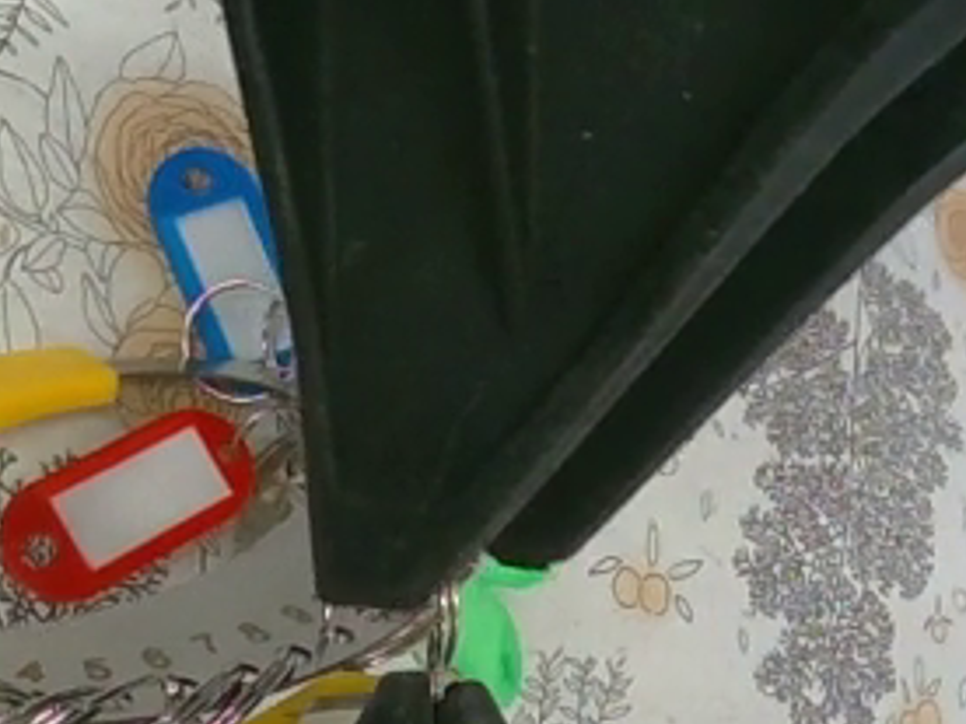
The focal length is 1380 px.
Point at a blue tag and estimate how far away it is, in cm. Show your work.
Position in the image: (208, 208)
Opposite edges: (186, 149), (260, 356)
Size in the image = √((260 - 186)² + (356 - 149)²) = 220 px
Physical size ≈ 4.2 cm
Distance = focal length × physical size / size in the image = 1380 × 4.2 / 220 = 26.3 cm
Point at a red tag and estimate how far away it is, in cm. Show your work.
Position in the image: (85, 526)
Opposite edges: (7, 572), (243, 443)
Size in the image = √((243 - 7)² + (572 - 443)²) = 269 px
Physical size ≈ 4.8 cm
Distance = focal length × physical size / size in the image = 1380 × 4.8 / 269 = 24.6 cm
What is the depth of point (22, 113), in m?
0.243
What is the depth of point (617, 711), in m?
0.298
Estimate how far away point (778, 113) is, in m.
0.107
